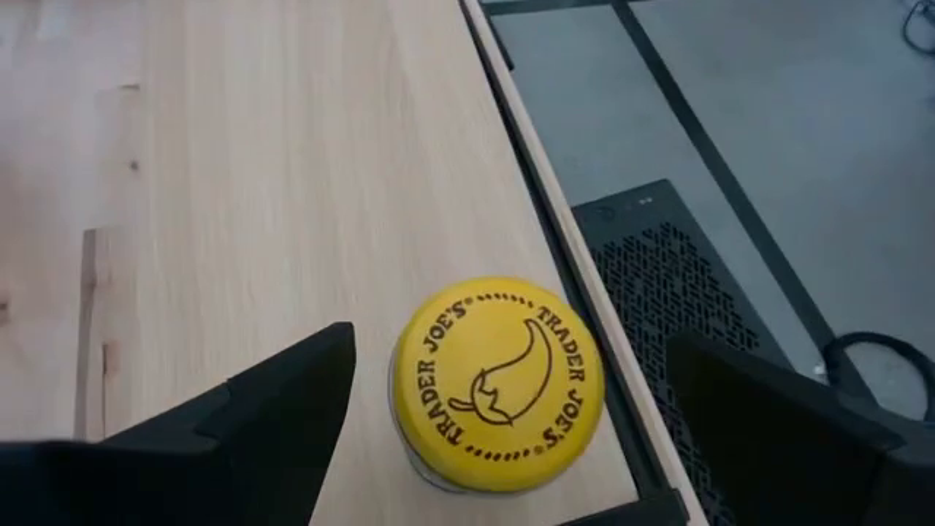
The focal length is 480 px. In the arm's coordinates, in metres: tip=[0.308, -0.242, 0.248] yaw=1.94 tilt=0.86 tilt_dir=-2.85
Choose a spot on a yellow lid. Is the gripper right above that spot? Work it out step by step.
Yellow lid: pixel (498, 382)
Where the gripper would land: (515, 347)
Gap right in the picture ≈ -0.005 m
Gap up in the picture ≈ -0.009 m
Picture right, in the arm's axes = (cos(yaw), sin(yaw)) = (cos(1.94), sin(1.94)) = (-0.361, 0.933)
Picture up, in the arm's axes = (-sin(yaw), cos(yaw)) = (-0.933, -0.361)
Move = gap right × picture right + gap up × picture up = -0.005 × (-0.361, 0.933) + (-0.009) × (-0.933, -0.361) = (0.010, -0.001) m
Goal = tip + move = (0.308, -0.242) + (0.010, -0.001) = (0.318, -0.243) m
Distance to move = √(0.010² + (-0.001)²) = 0.010 m
Lined up (within 0.02 m)? 0.010 < 0.02, so yes
